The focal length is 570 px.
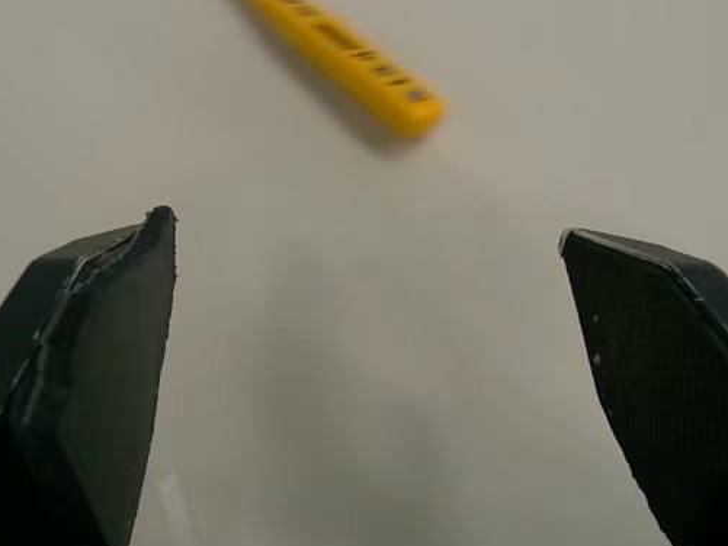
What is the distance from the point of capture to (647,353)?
0.08 meters

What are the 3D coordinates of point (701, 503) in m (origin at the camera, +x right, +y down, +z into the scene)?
(0.038, 0.026, 0.066)

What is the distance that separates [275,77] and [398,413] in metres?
0.11

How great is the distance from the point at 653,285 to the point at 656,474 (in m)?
0.02

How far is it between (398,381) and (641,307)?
63 mm

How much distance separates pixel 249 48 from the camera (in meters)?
0.19

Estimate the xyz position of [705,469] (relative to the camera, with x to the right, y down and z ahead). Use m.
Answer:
(0.038, 0.022, 0.065)

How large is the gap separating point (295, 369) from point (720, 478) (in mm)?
87

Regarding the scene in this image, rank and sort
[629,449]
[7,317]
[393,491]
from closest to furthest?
[7,317]
[629,449]
[393,491]

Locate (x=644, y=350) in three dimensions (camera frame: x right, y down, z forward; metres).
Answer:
(0.037, 0.010, 0.077)

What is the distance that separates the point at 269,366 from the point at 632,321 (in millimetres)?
79

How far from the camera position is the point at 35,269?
6.6 centimetres

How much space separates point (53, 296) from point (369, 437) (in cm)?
8.0

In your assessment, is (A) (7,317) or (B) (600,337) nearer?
(A) (7,317)

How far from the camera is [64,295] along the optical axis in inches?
2.43

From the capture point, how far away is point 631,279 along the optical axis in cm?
8.0

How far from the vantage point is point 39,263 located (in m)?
0.07

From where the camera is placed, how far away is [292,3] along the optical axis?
7.59 inches

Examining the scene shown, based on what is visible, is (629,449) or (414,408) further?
(414,408)

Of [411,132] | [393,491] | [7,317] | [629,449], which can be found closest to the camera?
[7,317]

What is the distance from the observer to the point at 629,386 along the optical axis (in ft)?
0.27

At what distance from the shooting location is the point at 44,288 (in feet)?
0.20
